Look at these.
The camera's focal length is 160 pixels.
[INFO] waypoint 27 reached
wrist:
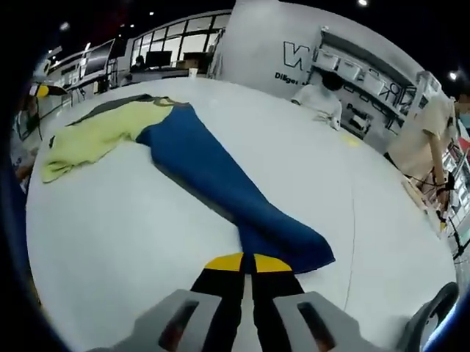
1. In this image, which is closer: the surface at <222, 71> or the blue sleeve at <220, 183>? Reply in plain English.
Looking at the surface at <222, 71> and the blue sleeve at <220, 183>, what sits nearer the lens is the blue sleeve at <220, 183>.
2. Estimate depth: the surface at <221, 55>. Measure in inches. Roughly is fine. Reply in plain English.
Along the camera's viewing axis, the surface at <221, 55> is 81 inches out.
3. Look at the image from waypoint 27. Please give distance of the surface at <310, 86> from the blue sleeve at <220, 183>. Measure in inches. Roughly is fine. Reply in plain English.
The surface at <310, 86> and the blue sleeve at <220, 183> are 66 inches apart.
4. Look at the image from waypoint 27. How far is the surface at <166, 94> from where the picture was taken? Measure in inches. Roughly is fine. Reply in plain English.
The z-distance from the camera to the surface at <166, 94> is 19 inches.
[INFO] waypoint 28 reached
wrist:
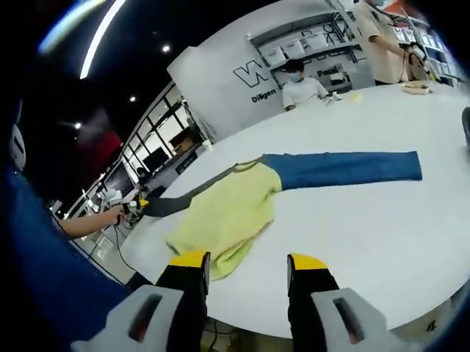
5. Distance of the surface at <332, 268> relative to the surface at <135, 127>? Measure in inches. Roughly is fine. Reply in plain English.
The Euclidean distance from the surface at <135, 127> to the surface at <332, 268> measures 237 inches.
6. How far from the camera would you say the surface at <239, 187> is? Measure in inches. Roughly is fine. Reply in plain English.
Looking through the camera, the surface at <239, 187> is about 17 inches away.
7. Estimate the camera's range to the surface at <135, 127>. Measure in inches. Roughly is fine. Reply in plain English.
The surface at <135, 127> lies at roughly 166 inches from the camera.
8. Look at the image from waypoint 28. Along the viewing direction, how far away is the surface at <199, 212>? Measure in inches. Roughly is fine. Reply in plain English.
The distance from the camera to the surface at <199, 212> comes out to 17 inches.
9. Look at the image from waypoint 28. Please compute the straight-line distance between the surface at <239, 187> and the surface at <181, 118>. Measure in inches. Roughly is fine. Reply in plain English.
distance from the surface at <239, 187> to the surface at <181, 118> is roughly 165 inches
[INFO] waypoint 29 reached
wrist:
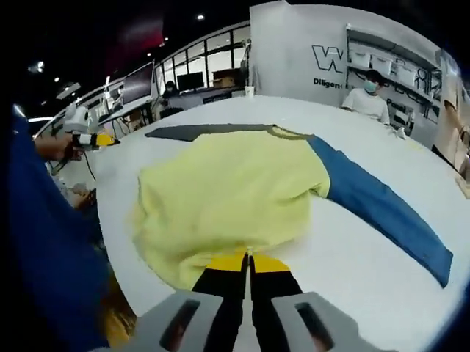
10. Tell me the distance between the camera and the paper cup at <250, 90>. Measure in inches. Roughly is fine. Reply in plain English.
Looking through the camera, the paper cup at <250, 90> is about 40 inches away.
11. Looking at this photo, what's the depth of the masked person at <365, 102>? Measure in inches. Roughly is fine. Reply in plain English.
Seen from the camera, the masked person at <365, 102> lies at a depth of 41 inches.
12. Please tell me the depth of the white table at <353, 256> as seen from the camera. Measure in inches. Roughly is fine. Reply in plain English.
From the lens, the white table at <353, 256> is about 5 inches away.
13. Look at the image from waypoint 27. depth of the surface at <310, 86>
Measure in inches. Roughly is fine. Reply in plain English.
The surface at <310, 86> has a depth from the camera of 51 inches.
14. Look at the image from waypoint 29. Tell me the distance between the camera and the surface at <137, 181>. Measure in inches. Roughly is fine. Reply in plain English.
The distance from the camera to the surface at <137, 181> is 11 inches.
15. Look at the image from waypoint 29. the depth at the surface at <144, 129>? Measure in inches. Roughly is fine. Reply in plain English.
From the lens, the surface at <144, 129> is about 24 inches away.
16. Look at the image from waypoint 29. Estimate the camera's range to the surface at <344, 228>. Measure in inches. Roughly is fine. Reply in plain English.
The picture puts the surface at <344, 228> at a depth of 6 inches.
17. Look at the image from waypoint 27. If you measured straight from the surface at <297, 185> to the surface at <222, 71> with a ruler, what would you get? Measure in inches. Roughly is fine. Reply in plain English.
Going straight from the surface at <297, 185> to the surface at <222, 71> covers 119 inches.
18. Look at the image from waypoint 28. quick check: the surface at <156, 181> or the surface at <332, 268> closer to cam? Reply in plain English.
Between the surface at <156, 181> and the surface at <332, 268>, the one closer to the camera is the surface at <332, 268>.
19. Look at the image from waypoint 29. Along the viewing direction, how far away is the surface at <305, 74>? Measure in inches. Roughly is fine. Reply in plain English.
The estimated depth of the surface at <305, 74> from the camera is 80 inches.
